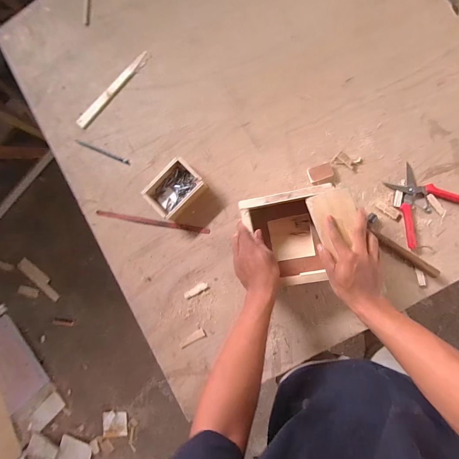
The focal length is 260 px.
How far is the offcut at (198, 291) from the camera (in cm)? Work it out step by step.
Opposite edges: (184, 297), (207, 283)
Actual size parallel to the image plane ≈ 6.7 cm
Size in the image = √((207 - 184)² + (297 - 283)²) = 27 px
Depth = focal length · actual size / size in the image = 260 · 6.7 / 27 = 64.5 cm
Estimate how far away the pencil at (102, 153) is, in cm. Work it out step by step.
Opposite edges: (75, 140), (130, 163)
Actual size parallel to the image plane ≈ 15.7 cm
Size in the image = √((130 - 75)² + (163 - 140)²) = 60 px
Depth = focal length · actual size / size in the image = 260 · 15.7 / 60 = 68.0 cm
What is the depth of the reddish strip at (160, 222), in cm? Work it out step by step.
Opposite edges: (96, 213), (210, 231)
Actual size parallel to the image plane ≈ 29.3 cm
Size in the image = √((210 - 96)² + (231 - 213)²) = 115 px
Depth = focal length · actual size / size in the image = 260 · 29.3 / 115 = 66.2 cm
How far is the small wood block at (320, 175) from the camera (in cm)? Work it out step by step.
Opposite edges: (308, 177), (334, 171)
Actual size parallel to the image plane ≈ 6.3 cm
Size in the image = √((334 - 308)² + (177 - 171)²) = 27 px
Depth = focal length · actual size / size in the image = 260 · 6.3 / 27 = 60.7 cm
